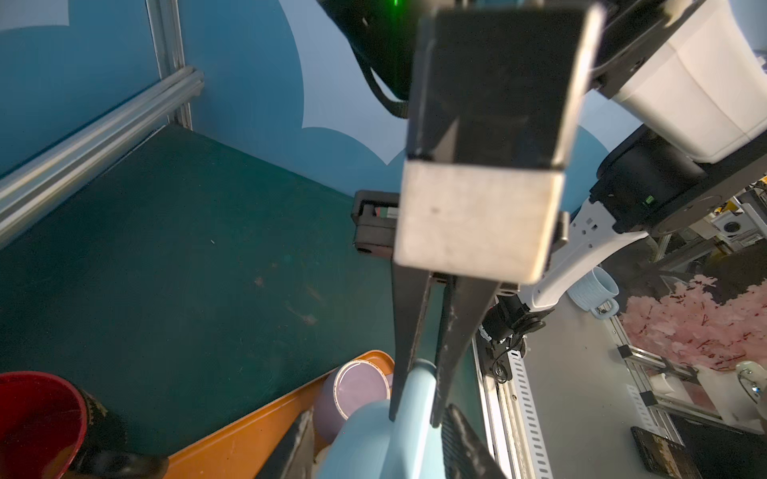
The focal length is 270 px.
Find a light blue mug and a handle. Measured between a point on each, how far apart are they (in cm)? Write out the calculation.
Light blue mug: at (592, 291), depth ≈ 75.7 cm
Handle: at (613, 303), depth ≈ 73.2 cm
Gap in the image plane ≈ 4.7 cm
Depth gap = 75.7 − 73.2 = 2.5 cm
Total distance = √(gap in the image plane² + depth gap²) = √(4.7² + 2.5²) = 5.3 cm
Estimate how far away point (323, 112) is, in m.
0.591
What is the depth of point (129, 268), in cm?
38.7
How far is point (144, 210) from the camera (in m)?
0.444
